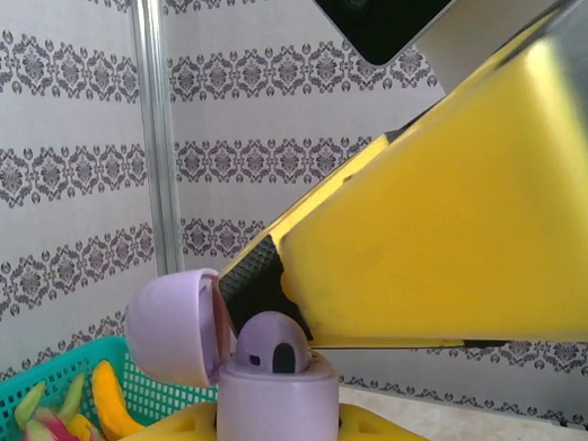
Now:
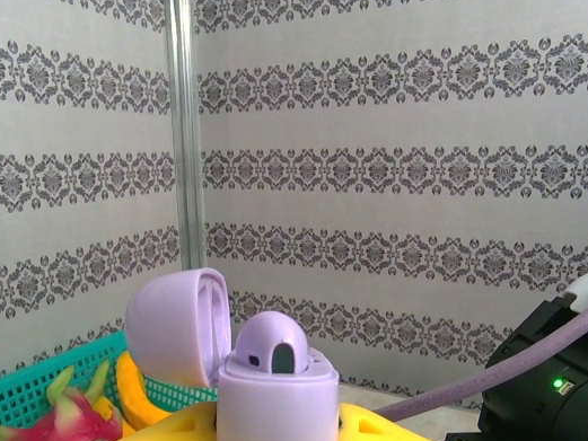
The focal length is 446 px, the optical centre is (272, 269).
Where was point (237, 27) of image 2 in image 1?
[210, 7]
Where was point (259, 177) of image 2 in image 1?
[237, 169]
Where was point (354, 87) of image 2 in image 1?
[338, 72]
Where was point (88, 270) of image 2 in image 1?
[56, 275]
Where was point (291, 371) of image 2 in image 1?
on the gripper
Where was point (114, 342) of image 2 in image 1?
[88, 352]
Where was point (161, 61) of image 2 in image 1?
[128, 44]
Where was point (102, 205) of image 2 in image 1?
[68, 204]
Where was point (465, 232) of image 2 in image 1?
hidden
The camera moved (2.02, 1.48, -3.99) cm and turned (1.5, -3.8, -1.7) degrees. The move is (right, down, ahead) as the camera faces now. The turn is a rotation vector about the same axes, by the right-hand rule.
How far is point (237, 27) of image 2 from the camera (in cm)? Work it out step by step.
Same point in image 1: (210, 7)
Lens distortion: small
With the camera's turn undone = (210, 7) rotated by (-1.5, 3.8, 1.7) degrees = (248, 23)
Shift in x = 248 - 237 = 11 px
Pixels from centre = 248 - 272 = -24 px
Depth = (focal length · move right - pixels from centre · move ahead) / shift = (446 · 2.02 - (-24) · (-3.99)) / 11 = (900.92 - 95.76) / 11 = 805.16 / 11 = 73.2 cm
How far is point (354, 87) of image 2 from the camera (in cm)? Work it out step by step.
Same point in image 1: (338, 72)
Lens distortion: small
With the camera's turn undone = (338, 72) rotated by (-1.5, 3.8, 1.7) degrees = (373, 86)
Shift in x = 373 - 354 = 19 px
Pixels from centre = 373 - 272 = 101 px
Depth = (focal length · move right - pixels from centre · move ahead) / shift = (446 · 2.02 - 101 · (-3.99)) / 19 = (900.92 - (-402.99)) / 19 = 1303.91 / 19 = 68.6 cm
